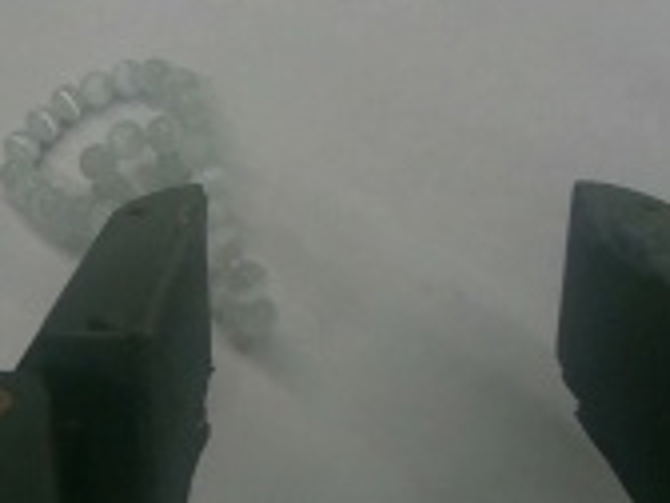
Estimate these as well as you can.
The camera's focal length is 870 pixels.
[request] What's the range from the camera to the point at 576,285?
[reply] From the viewpoint of this photo, the point at 576,285 is 95 millimeters away.
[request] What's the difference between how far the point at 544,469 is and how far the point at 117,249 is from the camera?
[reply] The depth gap between the point at 117,249 and the farther point at 544,469 is 28 millimeters.
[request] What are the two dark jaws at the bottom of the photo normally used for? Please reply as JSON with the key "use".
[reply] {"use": "gripping and picking up objects"}
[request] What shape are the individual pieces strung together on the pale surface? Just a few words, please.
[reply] Small and round
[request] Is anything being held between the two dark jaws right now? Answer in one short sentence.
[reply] No, the jaws are open and not holding anything.
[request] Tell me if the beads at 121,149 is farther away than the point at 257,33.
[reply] No.
